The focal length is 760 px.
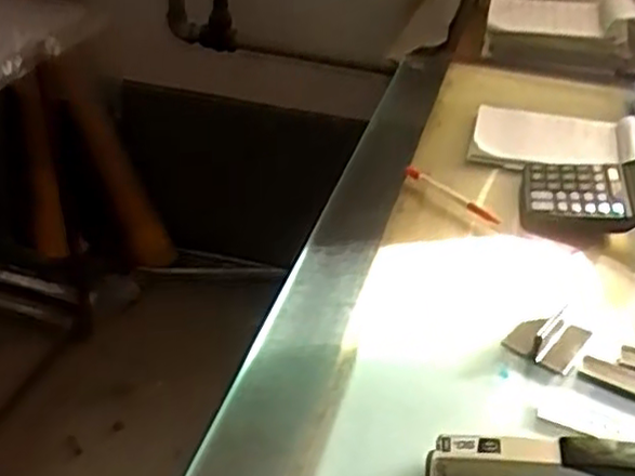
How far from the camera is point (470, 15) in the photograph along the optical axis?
1326mm

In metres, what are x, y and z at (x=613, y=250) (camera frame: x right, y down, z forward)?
(0.308, 0.013, 0.799)

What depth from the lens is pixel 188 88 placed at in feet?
5.130

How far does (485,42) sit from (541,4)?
0.496 ft

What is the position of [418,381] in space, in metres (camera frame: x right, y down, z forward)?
(0.082, 0.117, 0.623)

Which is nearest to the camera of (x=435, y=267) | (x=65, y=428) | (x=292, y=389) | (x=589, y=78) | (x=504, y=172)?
(x=292, y=389)

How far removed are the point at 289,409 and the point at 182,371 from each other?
1055 mm

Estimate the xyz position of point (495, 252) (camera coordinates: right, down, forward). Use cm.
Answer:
(18.4, 1.5, 78.9)

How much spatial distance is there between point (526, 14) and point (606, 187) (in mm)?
510

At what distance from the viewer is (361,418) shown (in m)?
0.584

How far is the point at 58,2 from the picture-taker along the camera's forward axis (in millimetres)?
1204

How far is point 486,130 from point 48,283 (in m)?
1.186

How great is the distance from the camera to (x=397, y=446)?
56.4 centimetres

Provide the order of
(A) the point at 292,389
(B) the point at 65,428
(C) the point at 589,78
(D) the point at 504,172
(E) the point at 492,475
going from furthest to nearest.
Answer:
(B) the point at 65,428
(C) the point at 589,78
(D) the point at 504,172
(A) the point at 292,389
(E) the point at 492,475

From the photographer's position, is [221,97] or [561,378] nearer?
[561,378]

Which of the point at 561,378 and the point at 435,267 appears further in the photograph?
the point at 435,267

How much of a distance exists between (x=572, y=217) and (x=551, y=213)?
22 millimetres

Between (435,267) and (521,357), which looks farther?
(435,267)

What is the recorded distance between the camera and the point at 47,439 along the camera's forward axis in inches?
58.16

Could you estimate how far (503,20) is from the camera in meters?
1.216

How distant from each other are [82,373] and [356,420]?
1.105 metres

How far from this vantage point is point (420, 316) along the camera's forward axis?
28.47 inches

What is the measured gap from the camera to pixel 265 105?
160.6cm
